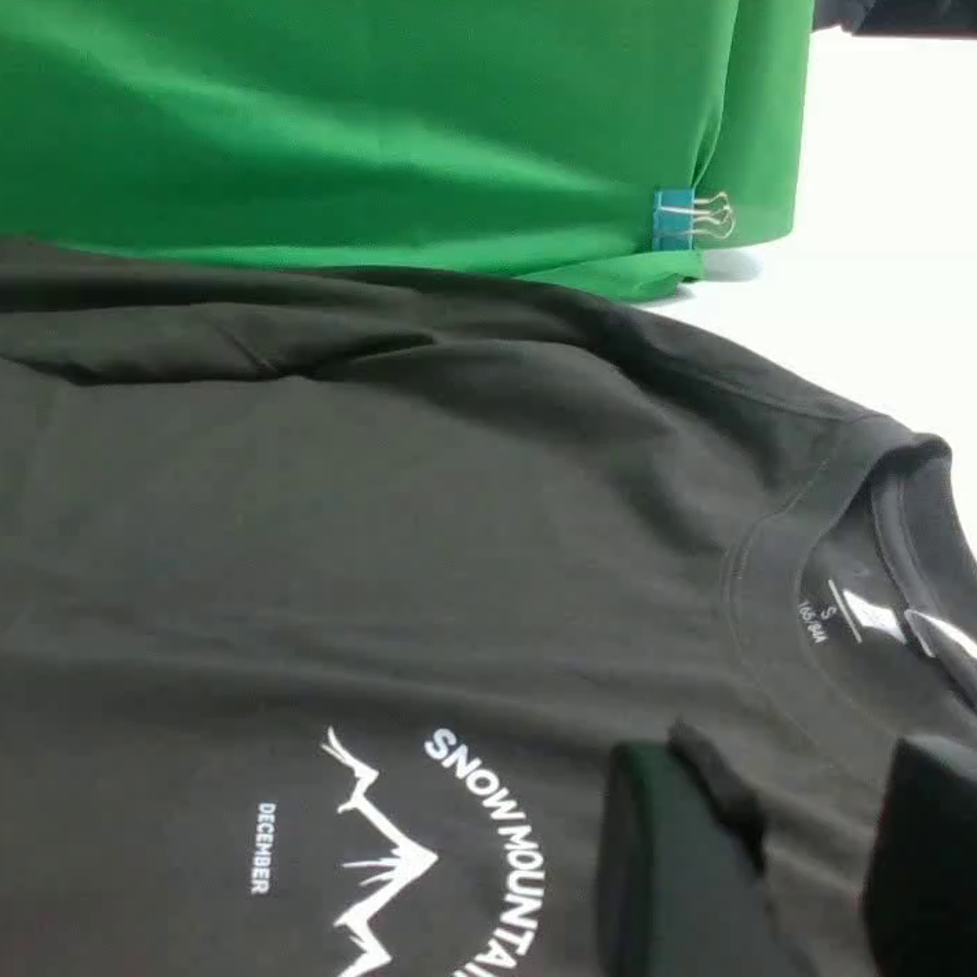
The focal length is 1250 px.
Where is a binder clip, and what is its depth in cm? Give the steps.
Pixel: (695, 221)
Edges: (653, 219), (735, 219)
Size in the image = 735 - 653 = 82 px
True size ~ 4.5 cm
Distance from the camera = focal length * true size / size in the image = 1250 * 4.5 / 82 = 68.6 cm
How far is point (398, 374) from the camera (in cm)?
55.3
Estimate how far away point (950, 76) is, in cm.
100.2
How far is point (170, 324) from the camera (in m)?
0.588
